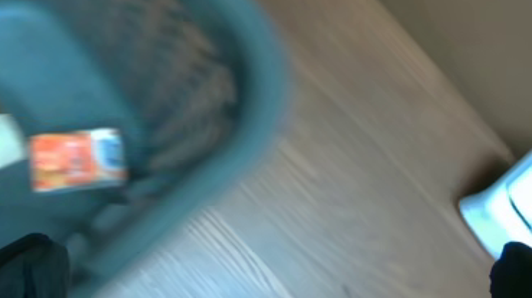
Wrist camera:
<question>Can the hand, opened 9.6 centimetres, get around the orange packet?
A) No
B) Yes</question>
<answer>B</answer>
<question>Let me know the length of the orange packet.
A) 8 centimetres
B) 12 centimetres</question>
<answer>A</answer>
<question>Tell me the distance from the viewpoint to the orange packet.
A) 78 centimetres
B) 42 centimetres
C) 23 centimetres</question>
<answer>B</answer>
